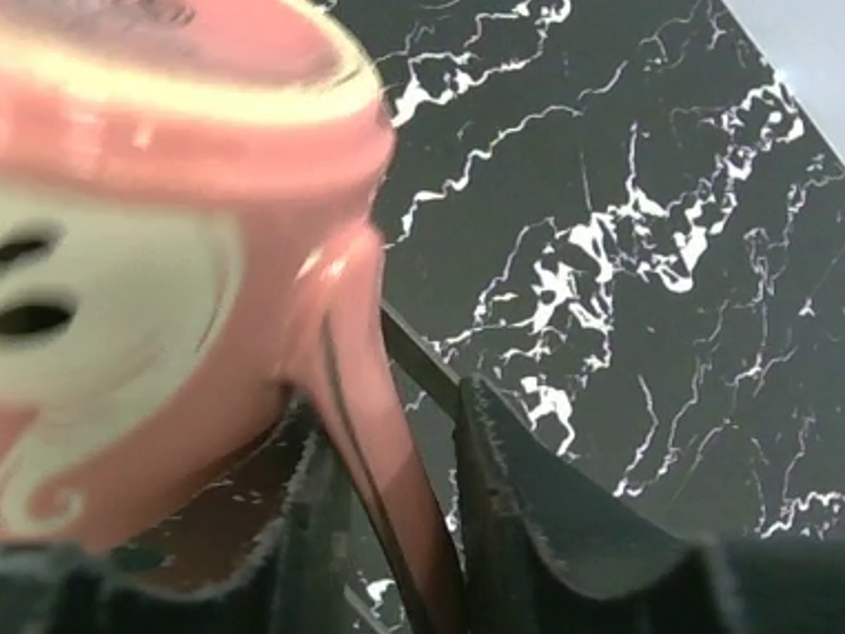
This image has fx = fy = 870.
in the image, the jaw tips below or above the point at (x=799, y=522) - above
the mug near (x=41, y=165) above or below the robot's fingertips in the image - above
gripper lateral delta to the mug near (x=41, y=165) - 37 millimetres left
